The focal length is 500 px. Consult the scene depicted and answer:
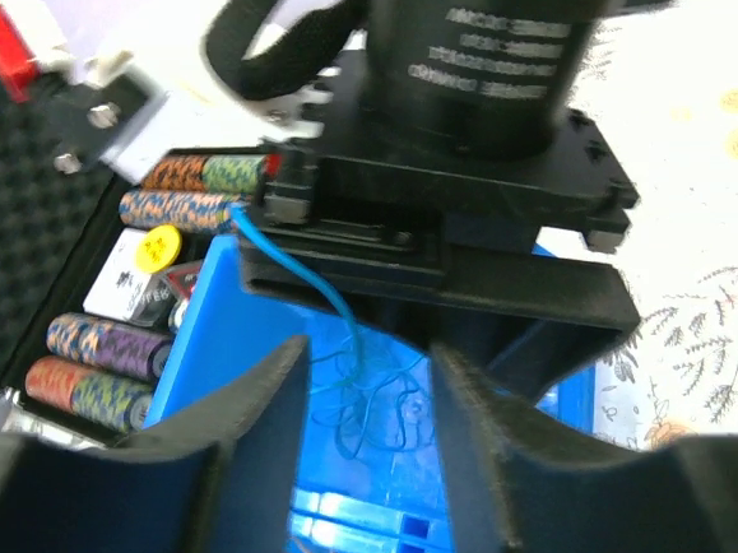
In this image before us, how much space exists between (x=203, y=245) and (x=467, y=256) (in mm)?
390

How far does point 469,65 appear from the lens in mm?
107

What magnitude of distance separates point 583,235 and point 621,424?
22.1 centimetres

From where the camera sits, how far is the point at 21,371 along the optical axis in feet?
1.512

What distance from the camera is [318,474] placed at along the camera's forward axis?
0.073 metres

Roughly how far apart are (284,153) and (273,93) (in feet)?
0.103

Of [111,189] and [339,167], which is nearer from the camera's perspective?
[339,167]

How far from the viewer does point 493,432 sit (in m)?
0.077

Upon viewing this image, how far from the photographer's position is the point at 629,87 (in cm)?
40.4

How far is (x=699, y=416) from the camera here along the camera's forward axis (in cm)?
28.2

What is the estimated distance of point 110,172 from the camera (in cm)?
53.7

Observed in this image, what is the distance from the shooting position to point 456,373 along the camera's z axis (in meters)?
0.110

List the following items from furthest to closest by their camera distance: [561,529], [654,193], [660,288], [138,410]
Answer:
[138,410] > [654,193] > [660,288] > [561,529]

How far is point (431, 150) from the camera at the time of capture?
0.395 ft

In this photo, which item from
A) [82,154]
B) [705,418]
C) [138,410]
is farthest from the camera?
[138,410]

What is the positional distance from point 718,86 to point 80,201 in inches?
22.88

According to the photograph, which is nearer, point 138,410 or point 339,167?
point 339,167

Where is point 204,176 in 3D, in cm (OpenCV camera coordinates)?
(-16.0, -9.7, 49.0)

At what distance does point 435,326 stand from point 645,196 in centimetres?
28.3

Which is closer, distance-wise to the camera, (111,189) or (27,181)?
(27,181)

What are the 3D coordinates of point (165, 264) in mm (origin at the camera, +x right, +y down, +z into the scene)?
(-192, -11, 471)

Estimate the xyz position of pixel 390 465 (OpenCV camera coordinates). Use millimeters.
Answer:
(15, 127, 332)

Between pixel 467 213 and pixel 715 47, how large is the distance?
0.402m
